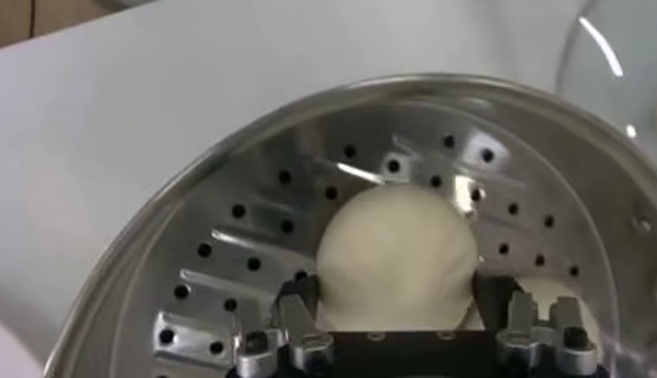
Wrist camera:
<question>Judge whether the spot at (x=180, y=161) lies more than 50 centimetres away from the camera. True or false?</question>
<answer>false</answer>
<question>What is the distance between the camera and the spot at (x=640, y=205), in cm? A rough figure will do. Number only.</question>
<answer>22</answer>
<question>Order the spot at (x=9, y=184) and the spot at (x=628, y=131) by distance to the camera: which is closest?</question>
<answer>spot at (x=9, y=184)</answer>
<question>In the actual world, the spot at (x=601, y=225) is how far from the spot at (x=628, y=131), in cm? A rough figure will do. Number only.</question>
<answer>22</answer>
<question>Tell me how far into the scene the spot at (x=203, y=56) sits, measured from the camera. (Unit: cm) A rough figure will do. Number only.</question>
<answer>38</answer>
<question>How far from the camera would you say the spot at (x=422, y=6) is, in cm? A rough figure will do. Number only.</question>
<answer>40</answer>
<question>Checking: how far is the spot at (x=601, y=225) from my camera right now, in cm? A rough figure will do. Number only.</question>
<answer>26</answer>
